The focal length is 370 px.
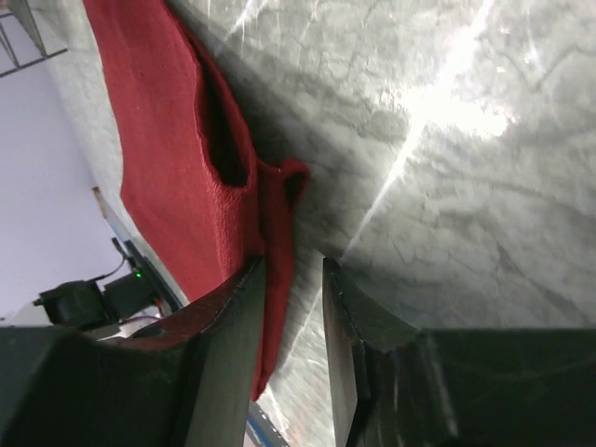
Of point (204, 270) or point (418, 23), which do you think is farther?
point (204, 270)

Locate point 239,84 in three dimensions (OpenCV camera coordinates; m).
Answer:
(-0.027, -0.057, 0.151)

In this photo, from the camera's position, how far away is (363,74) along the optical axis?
3.93 inches

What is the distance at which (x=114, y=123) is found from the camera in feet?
1.198

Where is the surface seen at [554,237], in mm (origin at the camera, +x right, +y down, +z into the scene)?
(53, 4, 78)

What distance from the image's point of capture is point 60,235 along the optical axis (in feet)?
2.441

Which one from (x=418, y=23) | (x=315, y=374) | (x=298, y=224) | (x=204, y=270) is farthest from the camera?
(x=204, y=270)

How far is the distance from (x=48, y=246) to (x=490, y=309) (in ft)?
2.824

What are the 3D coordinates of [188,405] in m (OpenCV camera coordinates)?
(-0.019, 0.030, 0.060)

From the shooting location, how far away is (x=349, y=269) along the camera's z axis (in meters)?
0.142

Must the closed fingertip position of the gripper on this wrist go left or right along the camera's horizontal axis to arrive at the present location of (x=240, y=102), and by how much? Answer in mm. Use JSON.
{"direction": "left", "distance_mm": 22}

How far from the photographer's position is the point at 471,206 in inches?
3.55

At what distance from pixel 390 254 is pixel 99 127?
0.441 metres

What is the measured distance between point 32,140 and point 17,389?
0.777 m

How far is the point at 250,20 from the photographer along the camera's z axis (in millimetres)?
129

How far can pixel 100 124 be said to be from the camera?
428 millimetres

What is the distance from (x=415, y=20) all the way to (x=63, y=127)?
2.457ft

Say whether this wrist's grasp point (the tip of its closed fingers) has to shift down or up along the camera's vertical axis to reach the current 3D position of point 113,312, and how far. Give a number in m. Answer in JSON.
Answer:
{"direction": "down", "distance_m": 0.114}

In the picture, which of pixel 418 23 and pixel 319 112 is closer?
pixel 418 23

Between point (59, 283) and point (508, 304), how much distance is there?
0.917 m

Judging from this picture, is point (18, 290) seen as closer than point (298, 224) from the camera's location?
No

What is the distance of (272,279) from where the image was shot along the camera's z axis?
0.166 metres

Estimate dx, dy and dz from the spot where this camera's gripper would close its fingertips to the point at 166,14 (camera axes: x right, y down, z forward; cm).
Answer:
(-5.7, -11.1, 1.4)

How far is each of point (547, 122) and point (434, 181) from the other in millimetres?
30

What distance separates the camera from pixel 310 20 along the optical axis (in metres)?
0.107

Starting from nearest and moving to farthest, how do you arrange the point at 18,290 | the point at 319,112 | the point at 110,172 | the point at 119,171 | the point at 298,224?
the point at 319,112
the point at 298,224
the point at 119,171
the point at 110,172
the point at 18,290

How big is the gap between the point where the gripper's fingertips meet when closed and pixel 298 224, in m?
0.020
